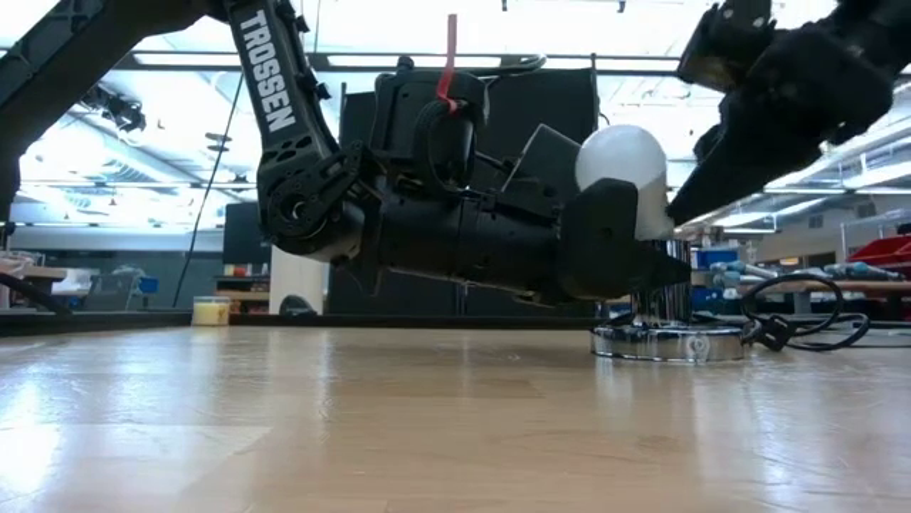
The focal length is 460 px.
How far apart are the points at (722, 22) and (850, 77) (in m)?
0.09
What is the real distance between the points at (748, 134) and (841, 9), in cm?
10.3
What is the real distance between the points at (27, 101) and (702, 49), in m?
0.50
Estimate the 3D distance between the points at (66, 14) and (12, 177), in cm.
14.6
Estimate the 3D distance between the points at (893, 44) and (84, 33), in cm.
54.4
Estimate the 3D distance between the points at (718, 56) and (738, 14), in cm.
2.6
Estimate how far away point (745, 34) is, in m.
0.28
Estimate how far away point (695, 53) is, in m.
0.31
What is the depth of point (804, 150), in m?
0.25
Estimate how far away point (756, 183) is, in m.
0.28
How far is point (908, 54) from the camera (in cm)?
27.7
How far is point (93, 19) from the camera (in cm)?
34.7
